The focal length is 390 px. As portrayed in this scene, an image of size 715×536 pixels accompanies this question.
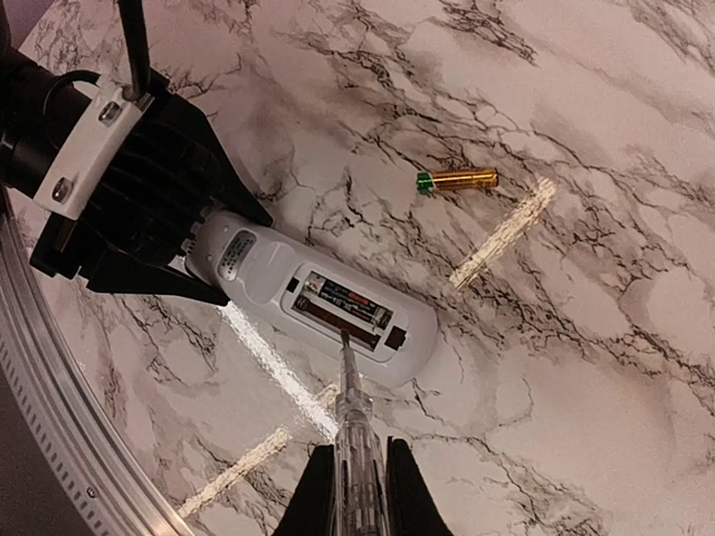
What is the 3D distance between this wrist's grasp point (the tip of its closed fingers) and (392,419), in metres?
0.108

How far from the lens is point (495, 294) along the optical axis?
189 millimetres

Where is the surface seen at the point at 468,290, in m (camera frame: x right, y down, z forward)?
(0.062, 0.013, 0.192)

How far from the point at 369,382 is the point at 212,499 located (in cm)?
14.1

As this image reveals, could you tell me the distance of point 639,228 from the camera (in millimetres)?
172

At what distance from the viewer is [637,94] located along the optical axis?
0.573 feet

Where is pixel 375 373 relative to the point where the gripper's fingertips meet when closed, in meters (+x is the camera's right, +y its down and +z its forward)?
(0.011, 0.001, 0.086)

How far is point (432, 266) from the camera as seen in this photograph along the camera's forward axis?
0.197 m

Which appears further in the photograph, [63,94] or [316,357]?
[316,357]

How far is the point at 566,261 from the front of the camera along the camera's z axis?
0.594 feet

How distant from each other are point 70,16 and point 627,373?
62.0 centimetres

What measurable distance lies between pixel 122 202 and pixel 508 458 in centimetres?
21.0

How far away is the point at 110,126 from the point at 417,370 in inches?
6.40

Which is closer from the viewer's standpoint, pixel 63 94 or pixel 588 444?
pixel 63 94

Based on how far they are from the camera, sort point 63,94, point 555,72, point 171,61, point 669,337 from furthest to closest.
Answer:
point 171,61
point 555,72
point 669,337
point 63,94

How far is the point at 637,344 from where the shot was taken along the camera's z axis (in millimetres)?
167

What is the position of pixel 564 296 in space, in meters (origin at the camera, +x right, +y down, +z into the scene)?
(0.113, 0.016, 0.180)

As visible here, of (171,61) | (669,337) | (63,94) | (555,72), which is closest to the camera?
(63,94)

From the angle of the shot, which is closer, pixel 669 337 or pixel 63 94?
pixel 63 94

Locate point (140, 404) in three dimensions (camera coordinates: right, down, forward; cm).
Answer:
(-14.8, 9.9, 23.3)

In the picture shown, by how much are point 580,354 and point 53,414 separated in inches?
15.99

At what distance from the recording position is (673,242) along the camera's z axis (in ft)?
0.543

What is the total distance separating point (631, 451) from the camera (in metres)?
0.161

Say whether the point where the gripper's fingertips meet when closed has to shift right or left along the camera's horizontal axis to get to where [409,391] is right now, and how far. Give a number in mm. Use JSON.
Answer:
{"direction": "right", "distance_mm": 30}

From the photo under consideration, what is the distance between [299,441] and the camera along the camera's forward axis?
206 mm

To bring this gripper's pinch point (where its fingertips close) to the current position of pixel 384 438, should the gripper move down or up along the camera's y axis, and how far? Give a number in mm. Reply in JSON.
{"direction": "down", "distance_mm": 43}

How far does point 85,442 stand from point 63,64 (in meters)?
0.380
